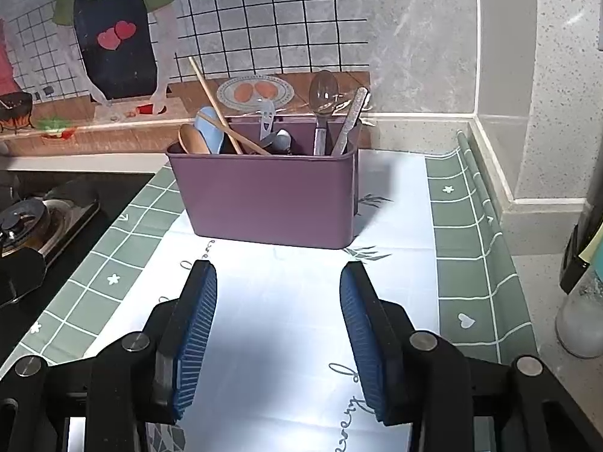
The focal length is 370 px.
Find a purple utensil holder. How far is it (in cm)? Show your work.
Pixel: (297, 199)
Edge pixels: (173, 171), (357, 186)
Apparent size = √((357 − 173)² + (186 − 171)²) = 185 px
Physical size ≈ 18.3 cm
Depth = focal length × physical size ÷ apparent size = 370 × 18.3 ÷ 185 = 36.6 cm
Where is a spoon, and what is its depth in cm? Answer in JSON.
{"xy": [324, 87], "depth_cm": 49.6}
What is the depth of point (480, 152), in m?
0.383
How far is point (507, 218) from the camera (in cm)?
29.4
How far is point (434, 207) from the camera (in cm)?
39.4
